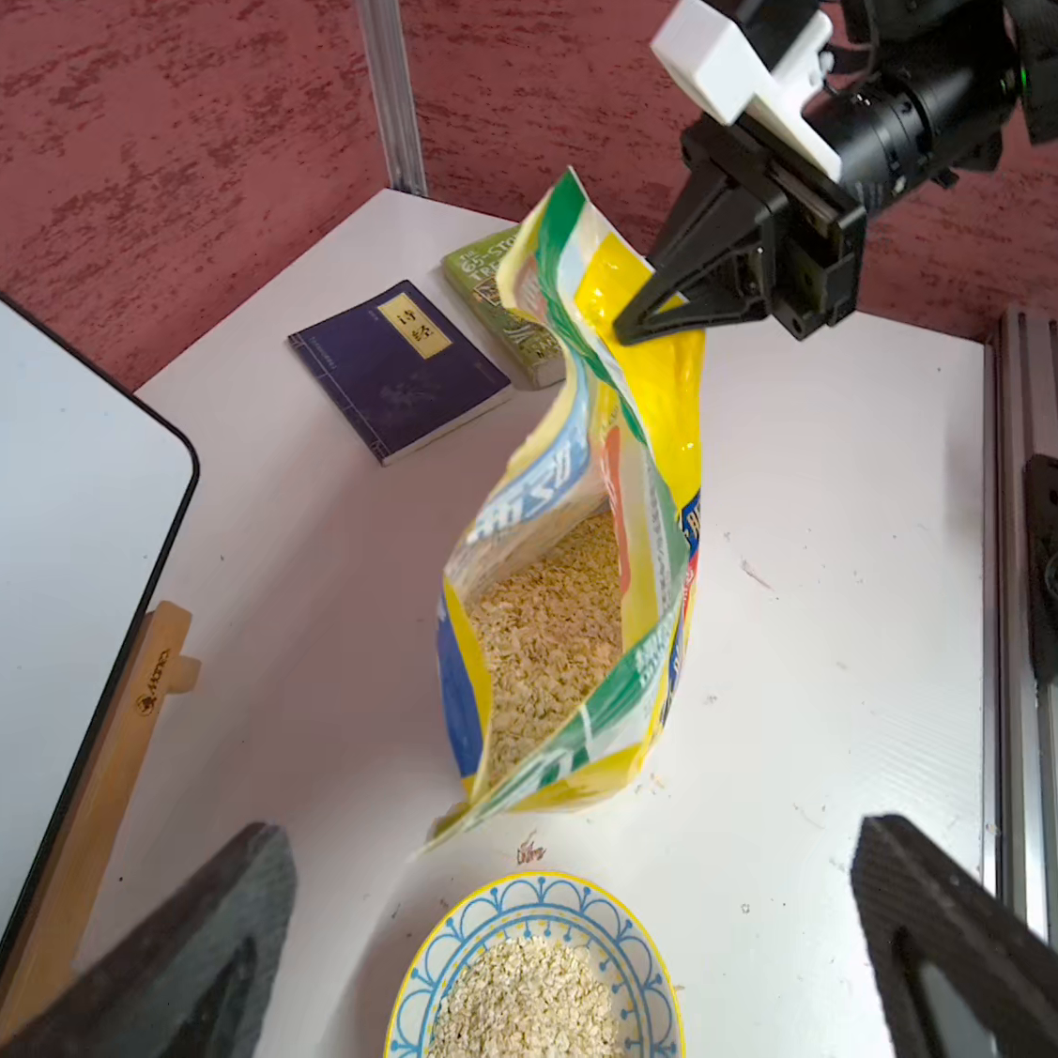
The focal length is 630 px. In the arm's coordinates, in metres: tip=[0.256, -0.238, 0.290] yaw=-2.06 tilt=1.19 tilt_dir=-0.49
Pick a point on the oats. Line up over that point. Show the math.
Oats: pixel (530, 997)
Going straight down, the gripper lands at: (569, 1000)
Error right in the image: about -0.017 m
Error up in the image: about 0.001 m
Image right, in the arm's axes = (cos(yaw), sin(yaw)) = (cos(-2.06), sin(-2.06)) = (-0.470, -0.883)
Image up, in the arm's axes = (-sin(yaw), cos(yaw)) = (0.883, -0.470)
Move = error right * image right + error up * image up = -0.017 * (-0.470, -0.883) + 0.001 * (0.883, -0.470) = (0.009, 0.015) m
Target = tip + move = (0.256, -0.238) + (0.009, 0.015) = (0.265, -0.223) m
Length of the move = sqrt(0.009^2 + 0.015^2) = 0.017 m
Lined up before the move (within 0.02 m)? 0.017 < 0.02, so yes
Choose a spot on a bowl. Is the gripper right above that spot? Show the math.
Bowl: pixel (459, 925)
Going straight down, the gripper lands at: (569, 1000)
Error right in the image: about -0.049 m
Error up in the image: about 0.025 m
Image right, in the arm's axes = (cos(yaw), sin(yaw)) = (cos(-2.06), sin(-2.06)) = (-0.470, -0.883)
Image up, in the arm's axes = (-sin(yaw), cos(yaw)) = (0.883, -0.470)
Move = error right * image right + error up * image up = -0.049 * (-0.470, -0.883) + 0.025 * (0.883, -0.470) = (0.045, 0.032) m
Target = tip + move = (0.256, -0.238) + (0.045, 0.032) = (0.301, -0.206) m
Length of the move = sqrt(0.045^2 + 0.032^2) = 0.055 m
Lined up (within 0.02 m)? 0.055 >= 0.02, so no
